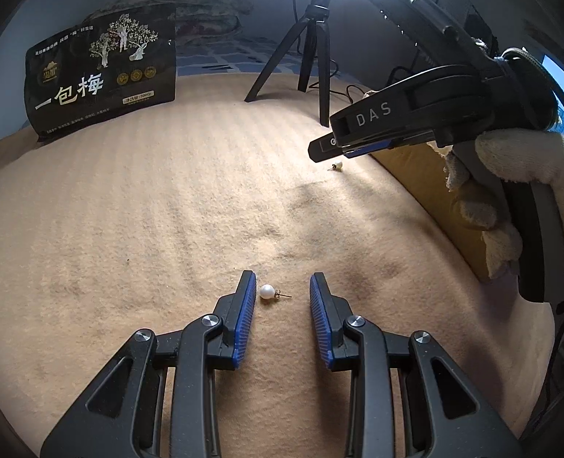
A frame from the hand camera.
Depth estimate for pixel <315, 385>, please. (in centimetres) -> Pixel <315, 385> sits about 9.6 centimetres away.
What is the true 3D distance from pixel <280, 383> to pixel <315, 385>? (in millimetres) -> About 19 millimetres apart.
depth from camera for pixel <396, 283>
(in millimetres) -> 142 millimetres.
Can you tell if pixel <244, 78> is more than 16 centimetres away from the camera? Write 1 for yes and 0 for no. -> 1
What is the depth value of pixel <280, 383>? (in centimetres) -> 9.4 centimetres, roughly.
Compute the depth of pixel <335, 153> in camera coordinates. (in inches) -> It's about 6.2 inches away.
